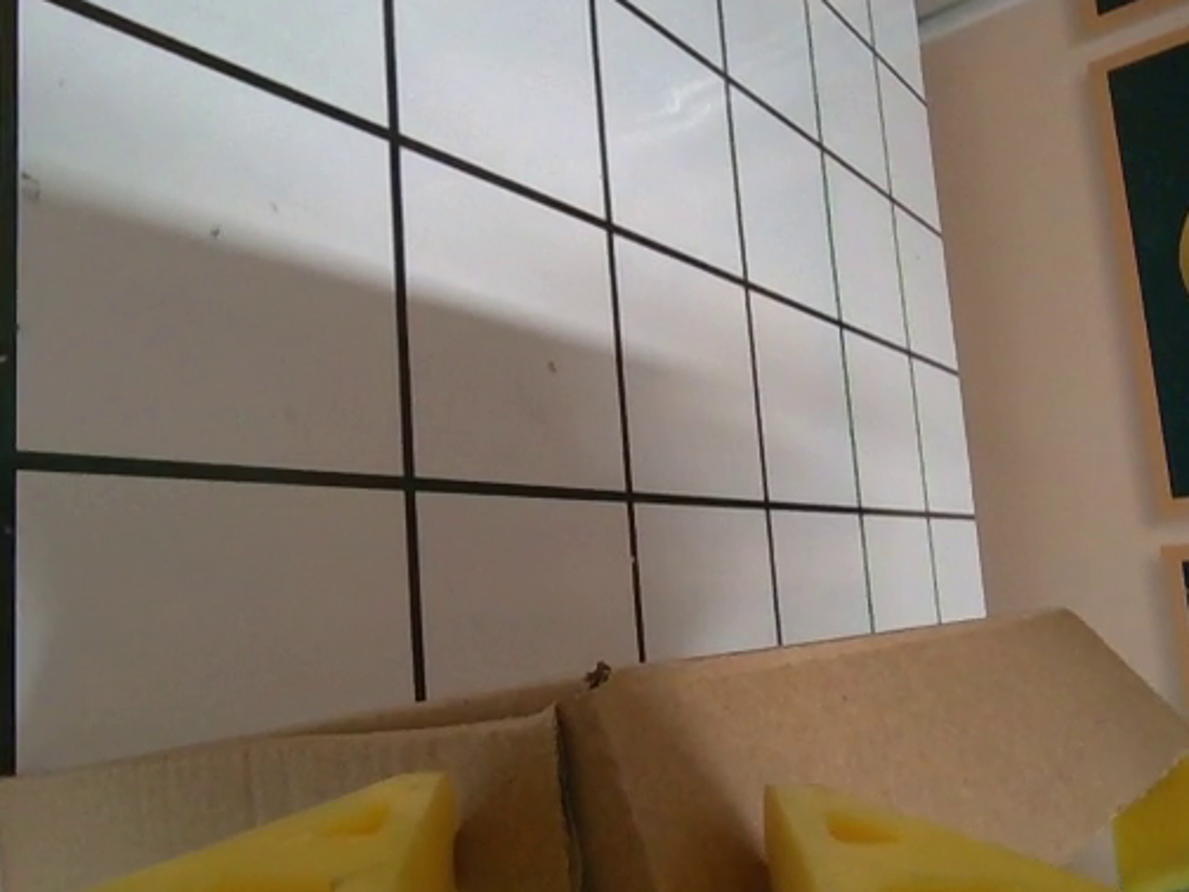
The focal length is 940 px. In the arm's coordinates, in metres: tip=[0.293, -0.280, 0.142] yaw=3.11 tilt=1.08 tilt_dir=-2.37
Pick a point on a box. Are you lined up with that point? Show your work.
Box: pixel (612, 786)
Where the gripper would land if it went straight down: (604, 826)
Offset right in the image ≈ -0.006 m
Offset up in the image ≈ 0.005 m
Image right, in the arm's axes = (cos(yaw), sin(yaw)) = (cos(3.11), sin(3.11)) = (-1.000, 0.032)
Image up, in the arm's axes = (-sin(yaw), cos(yaw)) = (-0.032, -1.000)
Move = offset right * image right + offset up * image up = -0.006 * (-1.000, 0.032) + 0.005 * (-0.032, -1.000) = (0.006, -0.005) m
Goal = tip + move = (0.293, -0.280) + (0.006, -0.005) = (0.299, -0.285) m
Distance to move = sqrt(0.006^2 + (-0.005)^2) = 0.008 m
Lined up (within 0.02 m)? 0.008 < 0.02, so yes
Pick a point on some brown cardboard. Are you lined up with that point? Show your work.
Brown cardboard: pixel (79, 829)
Where the gripper would land if it went straight down: (604, 826)
Offset right in the image ≈ -0.004 m
Offset up in the image ≈ -0.008 m
Image right, in the arm's axes = (cos(yaw), sin(yaw)) = (cos(3.11), sin(3.11)) = (-1.000, 0.032)
Image up, in the arm's axes = (-sin(yaw), cos(yaw)) = (-0.032, -1.000)
Move = offset right * image right + offset up * image up = -0.004 * (-1.000, 0.032) + (-0.008) * (-0.032, -1.000) = (0.004, 0.008) m
Goal = tip + move = (0.293, -0.280) + (0.004, 0.008) = (0.297, -0.272) m
Distance to move = sqrt(0.004^2 + 0.008^2) = 0.009 m
Lined up (within 0.02 m)? 0.009 < 0.02, so yes
